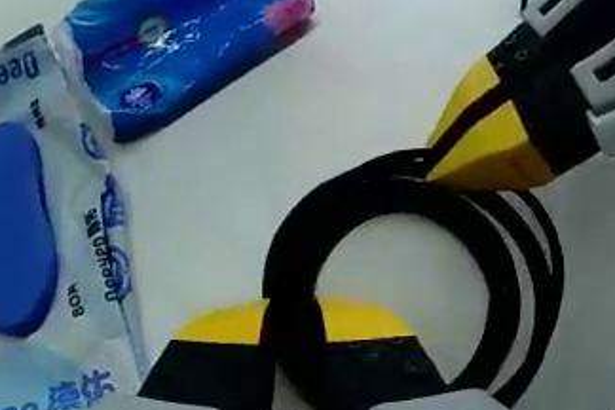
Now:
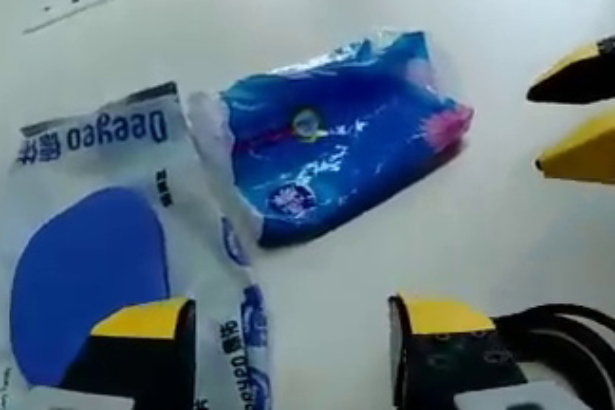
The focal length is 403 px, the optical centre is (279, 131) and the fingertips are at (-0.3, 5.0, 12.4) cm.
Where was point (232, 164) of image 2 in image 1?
[85, 76]
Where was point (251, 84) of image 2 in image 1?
[94, 3]
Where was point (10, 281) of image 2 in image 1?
out of view
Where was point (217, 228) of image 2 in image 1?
[77, 133]
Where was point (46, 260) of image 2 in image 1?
out of view
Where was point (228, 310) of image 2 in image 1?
[91, 201]
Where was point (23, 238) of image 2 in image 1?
out of view
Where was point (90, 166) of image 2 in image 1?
out of view
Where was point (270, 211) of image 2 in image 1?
[119, 108]
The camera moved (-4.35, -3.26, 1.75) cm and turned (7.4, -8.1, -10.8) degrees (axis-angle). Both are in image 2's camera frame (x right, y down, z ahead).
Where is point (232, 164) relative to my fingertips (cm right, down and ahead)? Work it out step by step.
Match in image 1: (85, 76)
Lens distortion: too large to triangulate
Estimated depth ≈ 17.7 cm
Right of the camera = (x − centre x) × depth / focal length = (232 − 279) × 17.7 / 403 = -2.1 cm
Down from the camera = (y − centre y) × depth / focal length = (164 − 131) × 17.7 / 403 = 1.4 cm
Offset = (right, down, depth) − fingertips = (-2.1, 1.4, 17.7) − (-0.3, 5.0, 12.4) = (-1.8, -3.6, 5.3) cm
Between the fingers? no
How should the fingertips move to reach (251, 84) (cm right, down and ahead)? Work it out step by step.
Match in image 1: (94, 3)
Lens distortion: too large to triangulate
Estimated depth ≈ 17.8 cm
Right of the camera = (x − centre x) × depth / focal length = (251 − 279) × 17.8 / 403 = -1.2 cm
Down from the camera = (y − centre y) × depth / focal length = (84 − 131) × 17.8 / 403 = -2.1 cm
Offset = (right, down, depth) − fingertips = (-1.2, -2.1, 17.8) − (-0.3, 5.0, 12.4) = (-0.9, -7.1, 5.4) cm
Between the fingers? no
